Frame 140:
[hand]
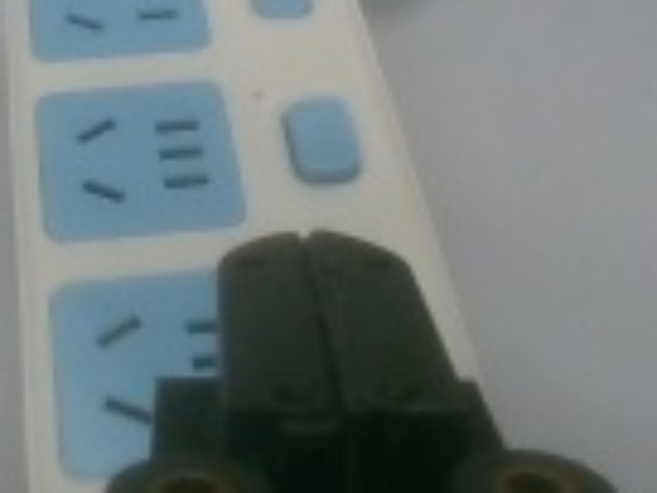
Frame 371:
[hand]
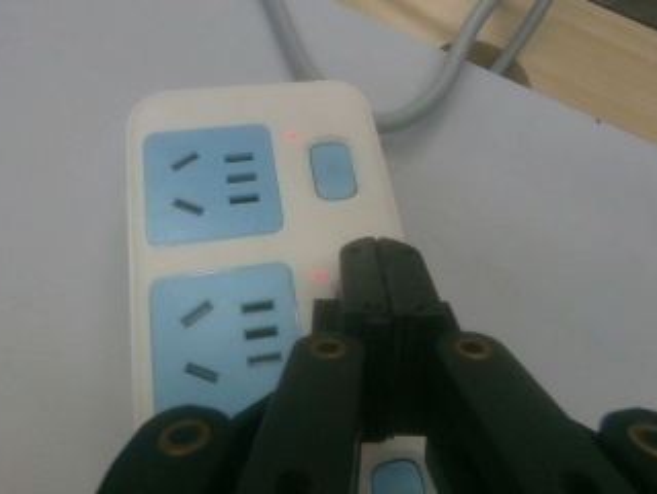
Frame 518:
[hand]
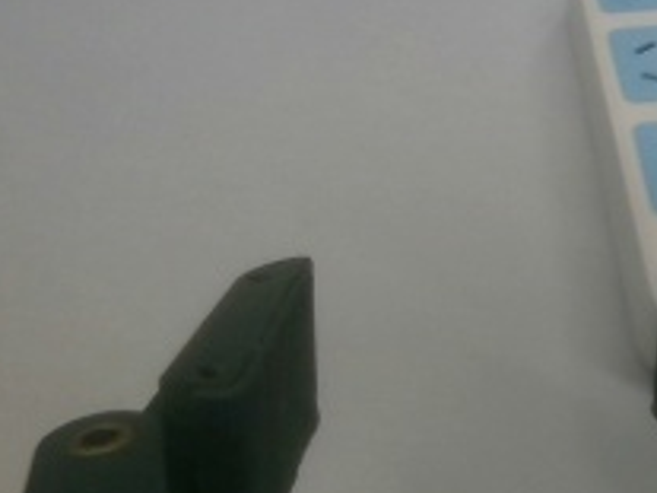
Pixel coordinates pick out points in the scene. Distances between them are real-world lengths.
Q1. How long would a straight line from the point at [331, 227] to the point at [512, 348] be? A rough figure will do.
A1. 7 centimeters.

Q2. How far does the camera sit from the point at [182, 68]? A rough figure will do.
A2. 29 centimeters.

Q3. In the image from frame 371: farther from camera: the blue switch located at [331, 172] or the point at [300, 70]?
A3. The point at [300, 70].

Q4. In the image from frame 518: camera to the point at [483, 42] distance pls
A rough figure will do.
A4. 26 centimeters.

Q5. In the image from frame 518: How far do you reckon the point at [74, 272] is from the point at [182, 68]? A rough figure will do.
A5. 10 centimeters.

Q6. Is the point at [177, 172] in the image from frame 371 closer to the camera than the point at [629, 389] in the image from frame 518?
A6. Yep.

